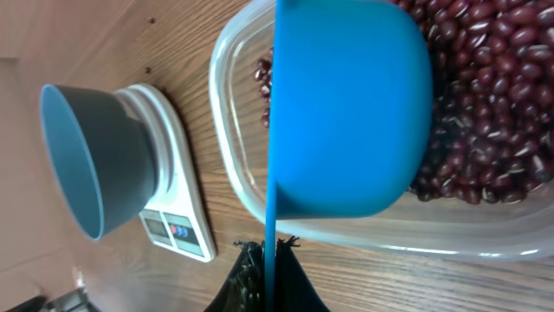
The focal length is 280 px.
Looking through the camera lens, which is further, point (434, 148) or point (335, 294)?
point (335, 294)

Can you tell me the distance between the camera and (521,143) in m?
0.101

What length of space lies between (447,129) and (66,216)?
1063 millimetres

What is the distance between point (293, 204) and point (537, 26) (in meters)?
0.100

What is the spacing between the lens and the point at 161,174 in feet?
0.989

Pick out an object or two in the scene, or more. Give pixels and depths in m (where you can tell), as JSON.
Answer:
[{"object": "scoop", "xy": [347, 113], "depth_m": 0.087}, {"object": "clear tub", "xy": [234, 165]}, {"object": "beans", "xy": [485, 95], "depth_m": 0.107}]

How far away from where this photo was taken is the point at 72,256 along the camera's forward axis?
948mm

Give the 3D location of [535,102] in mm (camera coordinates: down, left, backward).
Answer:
(-18, -91, -97)

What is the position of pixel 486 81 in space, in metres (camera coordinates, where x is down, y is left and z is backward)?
(-0.028, -0.080, -0.105)

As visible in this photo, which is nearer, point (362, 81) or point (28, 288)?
point (362, 81)

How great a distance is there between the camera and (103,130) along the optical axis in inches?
9.84

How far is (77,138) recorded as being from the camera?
0.350 meters

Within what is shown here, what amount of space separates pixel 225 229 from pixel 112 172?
0.418 feet

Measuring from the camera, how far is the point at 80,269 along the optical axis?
0.905 m

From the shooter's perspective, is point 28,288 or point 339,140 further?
point 28,288

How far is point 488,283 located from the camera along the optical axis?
15.5cm

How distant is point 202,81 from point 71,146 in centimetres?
20.6

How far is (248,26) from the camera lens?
0.134m
